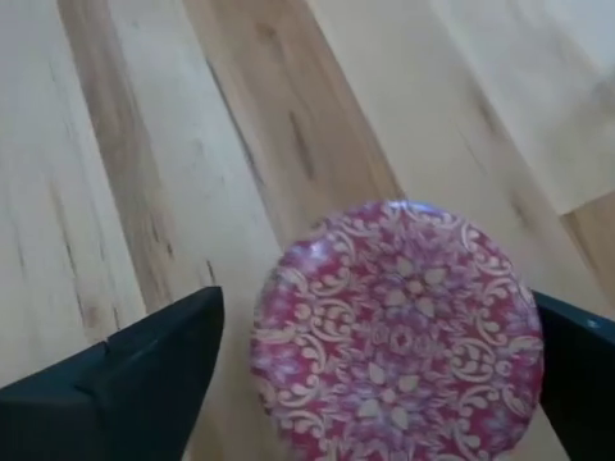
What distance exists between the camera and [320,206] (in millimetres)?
133

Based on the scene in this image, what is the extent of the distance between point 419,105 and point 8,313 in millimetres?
146

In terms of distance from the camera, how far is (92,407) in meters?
0.058

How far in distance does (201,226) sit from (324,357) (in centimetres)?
7.0

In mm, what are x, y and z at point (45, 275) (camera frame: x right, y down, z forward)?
(-79, 14, 130)

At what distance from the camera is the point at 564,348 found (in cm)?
8.0

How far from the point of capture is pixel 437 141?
0.453 ft

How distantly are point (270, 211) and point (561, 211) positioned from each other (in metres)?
0.094

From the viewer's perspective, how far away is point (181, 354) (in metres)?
0.083

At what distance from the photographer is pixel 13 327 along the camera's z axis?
0.126 m

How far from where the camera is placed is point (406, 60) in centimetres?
14.8

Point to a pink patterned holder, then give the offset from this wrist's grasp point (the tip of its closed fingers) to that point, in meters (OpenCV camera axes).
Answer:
[400, 325], offset (0.001, 0.000, -0.029)

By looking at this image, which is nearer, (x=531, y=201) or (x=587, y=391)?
(x=587, y=391)

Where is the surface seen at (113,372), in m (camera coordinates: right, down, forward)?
(-0.029, 0.021, 0.064)

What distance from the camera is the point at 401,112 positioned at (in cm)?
14.2

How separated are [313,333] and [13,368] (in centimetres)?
9.7

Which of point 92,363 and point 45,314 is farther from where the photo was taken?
point 45,314
